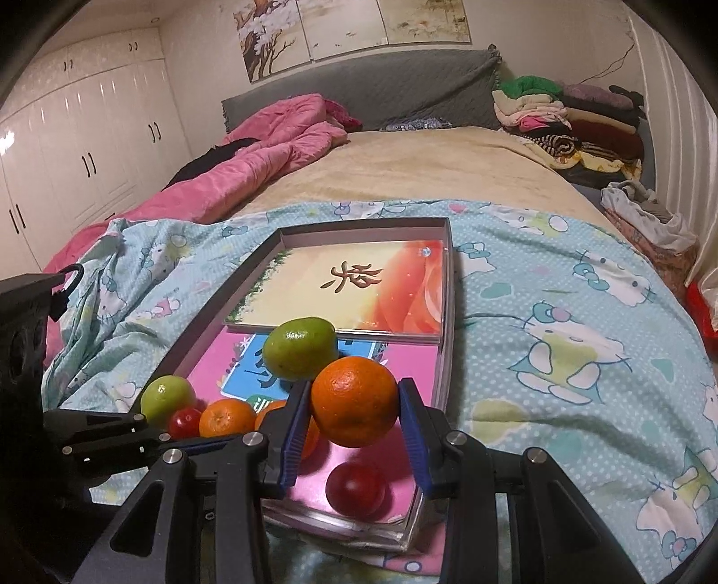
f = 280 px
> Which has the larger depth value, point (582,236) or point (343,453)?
point (582,236)
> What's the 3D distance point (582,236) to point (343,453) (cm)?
37.0 centimetres
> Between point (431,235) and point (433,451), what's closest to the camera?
point (433,451)
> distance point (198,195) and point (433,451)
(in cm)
69.5 centimetres
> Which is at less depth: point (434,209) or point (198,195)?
point (434,209)
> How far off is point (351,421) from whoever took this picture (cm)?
10.3 centimetres
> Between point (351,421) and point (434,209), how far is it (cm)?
34.3 centimetres
